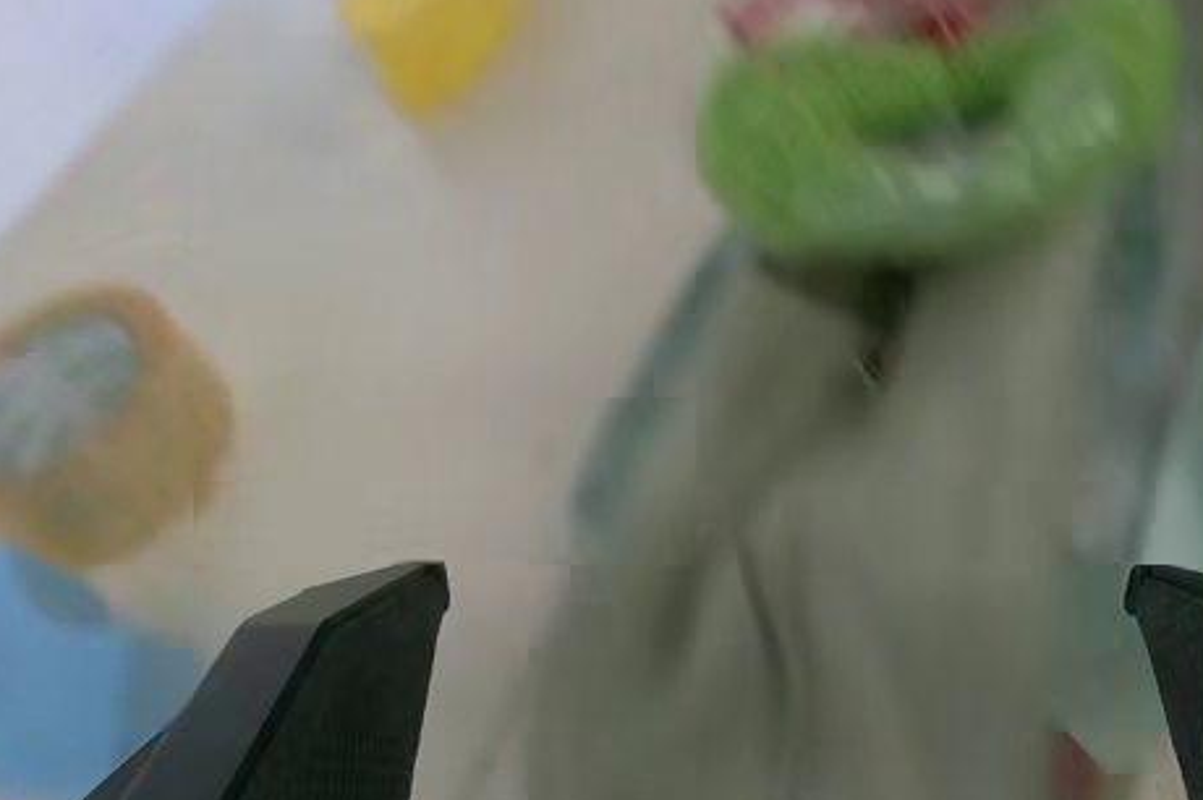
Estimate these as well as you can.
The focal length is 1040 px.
Report the longest visible dimension of the keychain located at (948, 118). Answer in millimeters. Roughly is fine. Answer in a sentence. The longest visible dimension of the keychain located at (948, 118) is 71 mm.
What depth does the camera see the keychain located at (948, 118) at? Answer in millimeters. Roughly is fine. Answer in a sentence. The distance between the lens and the keychain located at (948, 118) is 156 mm.
